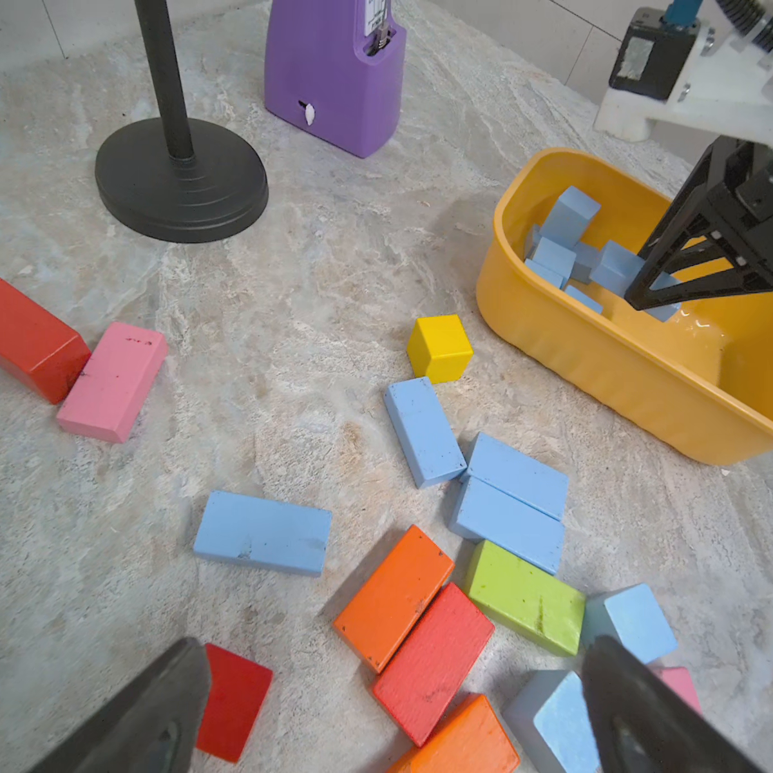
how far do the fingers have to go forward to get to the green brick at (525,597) 8.7 centimetres along the approach axis.
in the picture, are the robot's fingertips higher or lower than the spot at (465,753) The robot's fingertips are higher in the picture.
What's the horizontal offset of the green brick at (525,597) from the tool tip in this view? 6.2 centimetres right to line up with the green brick at (525,597).
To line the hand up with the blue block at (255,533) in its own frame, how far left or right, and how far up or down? The sideways and vertical offset from the gripper's axis to the blue block at (255,533) is 6.6 centimetres left and 5.2 centimetres down.
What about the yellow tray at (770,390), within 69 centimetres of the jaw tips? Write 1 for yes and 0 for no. 1
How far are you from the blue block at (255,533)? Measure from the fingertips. The gap is 12.3 centimetres.
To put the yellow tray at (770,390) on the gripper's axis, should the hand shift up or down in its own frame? To aim directly at the yellow tray at (770,390), the end effector must shift, in its own frame, down.
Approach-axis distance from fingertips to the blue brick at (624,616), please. About 7.7 centimetres along the axis.
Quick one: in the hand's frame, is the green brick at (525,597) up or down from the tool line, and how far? The gripper's vertical error to the green brick at (525,597), expressed in its own frame, is 8.8 centimetres down.
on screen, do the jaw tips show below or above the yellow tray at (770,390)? The jaw tips appear below the yellow tray at (770,390) in the frame.
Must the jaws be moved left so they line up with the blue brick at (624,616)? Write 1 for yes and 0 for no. 0
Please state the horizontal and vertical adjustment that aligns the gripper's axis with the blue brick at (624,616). Aligning the claw with the blue brick at (624,616) in the tool frame takes 10.6 centimetres right and 8.9 centimetres down.
